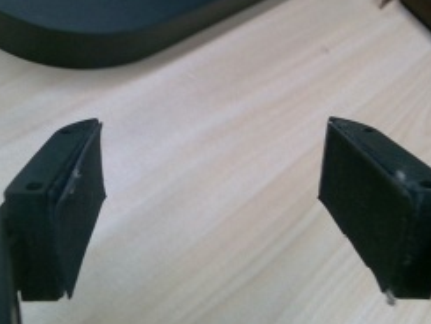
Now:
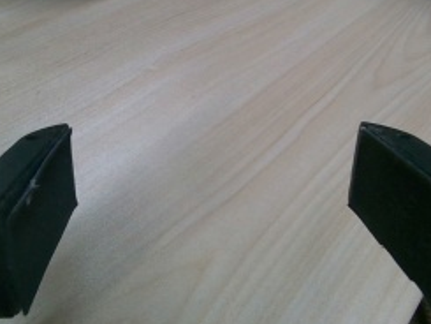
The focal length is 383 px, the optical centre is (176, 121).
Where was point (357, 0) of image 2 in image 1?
[383, 70]
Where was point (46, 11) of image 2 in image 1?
[92, 89]
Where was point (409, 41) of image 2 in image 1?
[430, 113]
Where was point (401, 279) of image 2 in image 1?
out of view
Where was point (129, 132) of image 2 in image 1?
[162, 213]
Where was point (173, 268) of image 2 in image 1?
out of view
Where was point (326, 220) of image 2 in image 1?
[336, 303]
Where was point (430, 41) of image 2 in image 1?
out of view
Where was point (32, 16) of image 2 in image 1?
[79, 95]
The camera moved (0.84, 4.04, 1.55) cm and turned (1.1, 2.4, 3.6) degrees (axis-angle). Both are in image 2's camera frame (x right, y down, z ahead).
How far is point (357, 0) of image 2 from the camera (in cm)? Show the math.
In image 1: (383, 70)
Lens distortion: small
Corrected for the turn = (383, 70) rotated by (-1.1, -2.4, -3.6) degrees = (359, 66)
Parallax in y = 66 - 0 = 66 px
Pixels from centre = 66 - 121 = -55 px
Depth = (focal length × move down - pixels from centre × move ahead) / parallax = (383 × 4.04 - (-55) × 1.55) / 66 = (1547.32 - (-85.25)) / 66 = 1632.57 / 66 = 24.7 cm
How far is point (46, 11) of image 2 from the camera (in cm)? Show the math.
In image 1: (92, 89)
Lens distortion: small
Corrected for the turn = (92, 89) rotated by (-1.1, -2.4, -3.6) degrees = (74, 102)
Parallax in y = 102 - 11 = 91 px
Pixels from centre = 102 - 121 = -19 px
Depth = (focal length × move down - pixels from centre × move ahead) / parallax = (383 × 4.04 - (-19) × 1.55) / 91 = (1547.32 - (-29.45)) / 91 = 1576.77 / 91 = 17.3 cm
